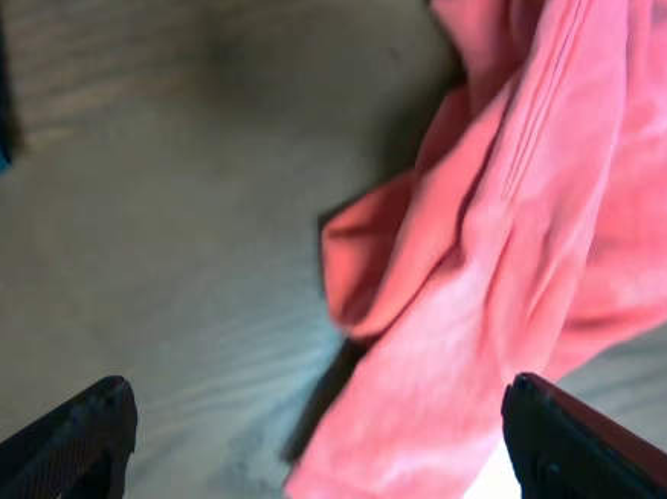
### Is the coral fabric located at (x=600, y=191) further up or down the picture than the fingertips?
up

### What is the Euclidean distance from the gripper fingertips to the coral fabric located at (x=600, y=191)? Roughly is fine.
191mm

